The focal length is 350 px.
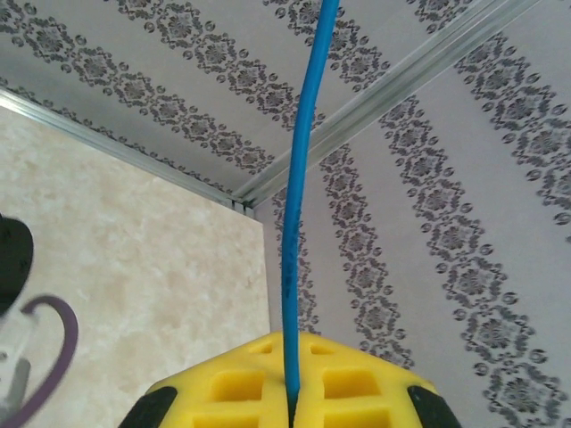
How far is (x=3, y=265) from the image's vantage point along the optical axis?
18.1 cm

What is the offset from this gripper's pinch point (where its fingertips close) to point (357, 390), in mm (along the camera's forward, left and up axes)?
(-21, -14, -1)

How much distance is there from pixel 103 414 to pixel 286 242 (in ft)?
1.390

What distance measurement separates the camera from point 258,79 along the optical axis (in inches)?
21.86

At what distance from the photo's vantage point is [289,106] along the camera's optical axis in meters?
0.602

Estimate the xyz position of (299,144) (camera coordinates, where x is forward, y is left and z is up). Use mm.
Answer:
(61, -2, 13)

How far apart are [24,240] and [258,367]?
7.37 inches

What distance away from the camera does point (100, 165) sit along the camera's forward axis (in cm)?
52.0

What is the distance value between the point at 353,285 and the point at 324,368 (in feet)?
1.531

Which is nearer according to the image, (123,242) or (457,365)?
(457,365)

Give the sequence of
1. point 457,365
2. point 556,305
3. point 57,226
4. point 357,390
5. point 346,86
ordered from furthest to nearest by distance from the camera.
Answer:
point 346,86, point 57,226, point 457,365, point 556,305, point 357,390

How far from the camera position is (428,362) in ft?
1.345

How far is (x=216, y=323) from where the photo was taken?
536 millimetres

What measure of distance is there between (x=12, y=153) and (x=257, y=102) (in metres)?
0.353

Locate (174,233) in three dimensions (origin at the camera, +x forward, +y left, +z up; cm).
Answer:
(56.0, 17.8, -2.5)

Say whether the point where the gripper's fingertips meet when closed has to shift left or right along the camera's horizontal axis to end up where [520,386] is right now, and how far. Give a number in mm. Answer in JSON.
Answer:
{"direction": "right", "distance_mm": 230}

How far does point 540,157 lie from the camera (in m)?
0.398

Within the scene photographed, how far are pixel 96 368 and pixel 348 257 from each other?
36.4 cm

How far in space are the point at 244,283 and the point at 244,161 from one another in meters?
0.243

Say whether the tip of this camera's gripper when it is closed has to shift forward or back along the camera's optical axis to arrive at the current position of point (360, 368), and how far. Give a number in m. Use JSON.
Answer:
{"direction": "back", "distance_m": 0.023}

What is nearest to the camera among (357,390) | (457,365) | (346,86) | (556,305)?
(357,390)

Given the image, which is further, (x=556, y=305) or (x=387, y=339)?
(x=387, y=339)

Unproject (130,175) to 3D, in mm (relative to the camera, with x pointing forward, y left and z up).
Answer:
(552, 245, 67)

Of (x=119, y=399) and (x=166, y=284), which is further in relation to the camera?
(x=166, y=284)

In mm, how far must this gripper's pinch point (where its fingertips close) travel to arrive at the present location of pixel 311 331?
478

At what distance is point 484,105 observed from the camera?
1.529 ft

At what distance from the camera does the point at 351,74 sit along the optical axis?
0.562 m
